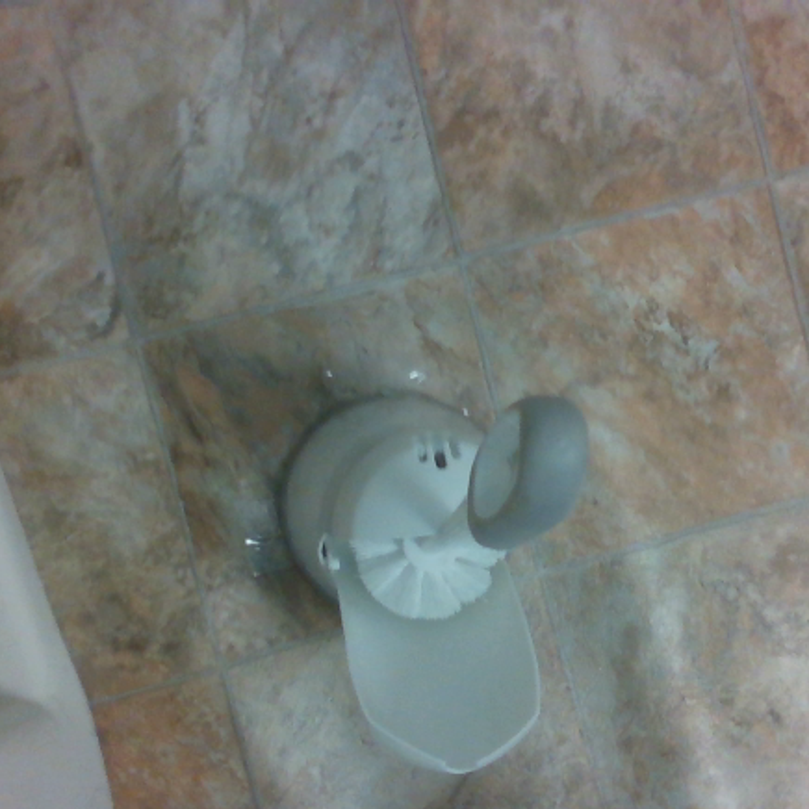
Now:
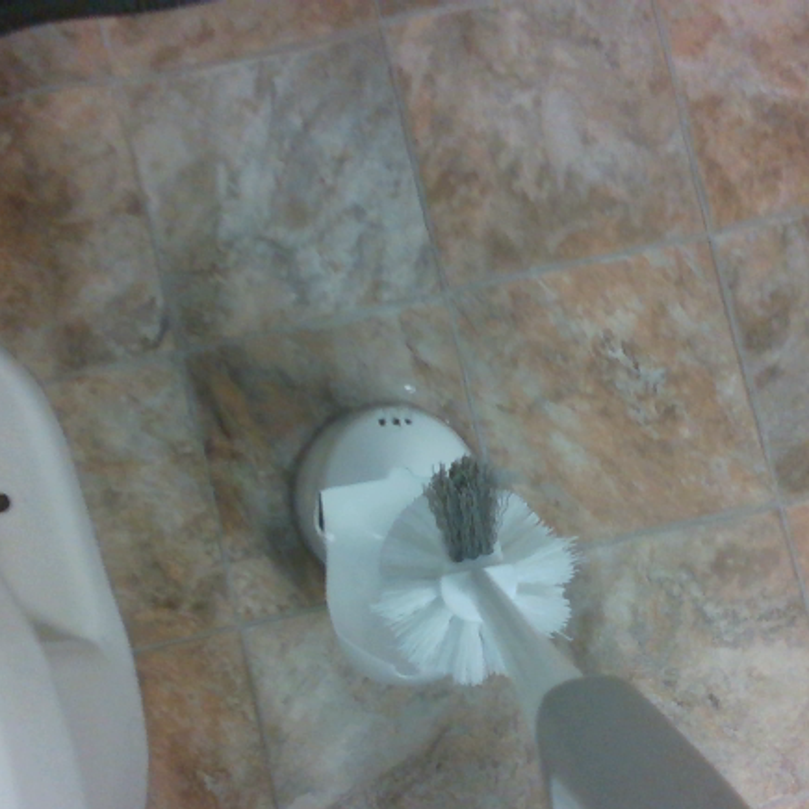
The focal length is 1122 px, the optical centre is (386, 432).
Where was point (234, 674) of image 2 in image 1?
[224, 722]
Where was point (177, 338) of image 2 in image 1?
[132, 323]
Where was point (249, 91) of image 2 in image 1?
[217, 10]
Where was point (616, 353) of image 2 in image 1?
[662, 325]
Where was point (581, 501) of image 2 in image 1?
[623, 503]
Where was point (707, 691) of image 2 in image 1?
[768, 706]
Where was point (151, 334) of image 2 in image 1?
[99, 319]
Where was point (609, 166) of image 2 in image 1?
[654, 100]
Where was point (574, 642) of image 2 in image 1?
[616, 661]
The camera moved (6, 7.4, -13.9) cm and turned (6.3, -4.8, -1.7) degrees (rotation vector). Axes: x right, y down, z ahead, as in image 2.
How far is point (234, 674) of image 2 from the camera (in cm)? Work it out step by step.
In image 1: (224, 722)
Lens distortion: small
With the camera's turn undone = (224, 722) rotated by (-6.3, 4.8, 1.7) degrees = (305, 851)
Parallax in y = 851 - 674 = 177 px
Pixels from centre = 851 - 432 = 419 px
Depth = (focal length * move down - pixels from centre * move ahead) / parallax = (1122 * 7.4 - 419 * (-13.9)) / 177 = (8302.8 - (-5824.1)) / 177 = 14126.9 / 177 = 79.8 cm
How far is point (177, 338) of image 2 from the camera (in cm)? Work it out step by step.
In image 1: (132, 323)
Lens distortion: small
With the camera's turn undone = (132, 323) rotated by (-6.3, 4.8, 1.7) degrees = (232, 442)
Parallax in y = 442 - 338 = 104 px
Pixels from centre = 442 - 432 = 10 px
Depth = (focal length * move down - pixels from centre * move ahead) / parallax = (1122 * 7.4 - 10 * (-13.9)) / 104 = (8302.8 - (-139)) / 104 = 8441.8 / 104 = 81.2 cm
